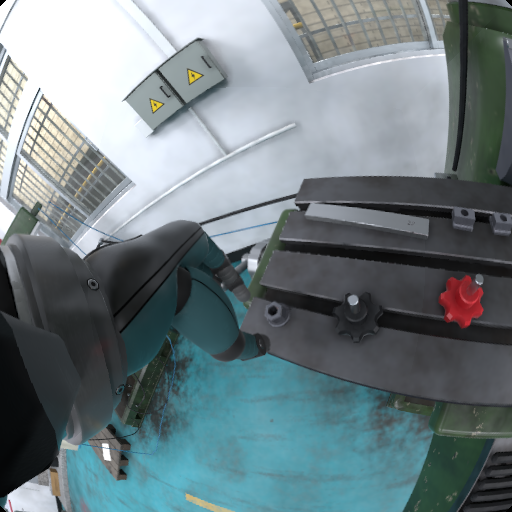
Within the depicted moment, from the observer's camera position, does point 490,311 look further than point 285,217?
No

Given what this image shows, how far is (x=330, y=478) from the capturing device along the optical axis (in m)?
0.65

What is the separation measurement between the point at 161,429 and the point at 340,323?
1.97 metres

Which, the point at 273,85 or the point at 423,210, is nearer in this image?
the point at 423,210

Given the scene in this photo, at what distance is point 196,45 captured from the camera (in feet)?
1.75

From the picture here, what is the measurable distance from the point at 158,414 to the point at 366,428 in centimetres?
160.1

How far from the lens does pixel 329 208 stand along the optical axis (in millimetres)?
248

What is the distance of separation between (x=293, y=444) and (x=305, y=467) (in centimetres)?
16.8

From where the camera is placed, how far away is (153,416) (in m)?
1.37

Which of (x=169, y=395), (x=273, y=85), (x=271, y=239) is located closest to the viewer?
(x=271, y=239)

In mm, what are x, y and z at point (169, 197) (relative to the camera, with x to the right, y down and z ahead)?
(-566, -383, 1299)

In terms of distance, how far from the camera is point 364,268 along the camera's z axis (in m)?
0.20

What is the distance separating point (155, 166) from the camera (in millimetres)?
1103

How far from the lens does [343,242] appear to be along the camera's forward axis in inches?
8.79

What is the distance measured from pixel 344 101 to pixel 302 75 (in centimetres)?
24.5

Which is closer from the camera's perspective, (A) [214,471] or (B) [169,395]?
(A) [214,471]

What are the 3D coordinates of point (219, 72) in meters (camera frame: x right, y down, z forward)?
(-0.148, -0.742, 0.642)

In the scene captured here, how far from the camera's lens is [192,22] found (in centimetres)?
49.0

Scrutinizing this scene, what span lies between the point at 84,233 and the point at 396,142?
8.464 ft

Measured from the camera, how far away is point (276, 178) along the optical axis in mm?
1206

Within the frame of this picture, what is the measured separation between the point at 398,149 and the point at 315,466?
1.86 m

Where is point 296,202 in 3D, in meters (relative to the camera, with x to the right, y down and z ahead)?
(0.057, -0.076, 0.296)

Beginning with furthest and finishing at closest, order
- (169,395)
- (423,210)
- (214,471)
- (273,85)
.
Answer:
(169,395) → (214,471) → (273,85) → (423,210)
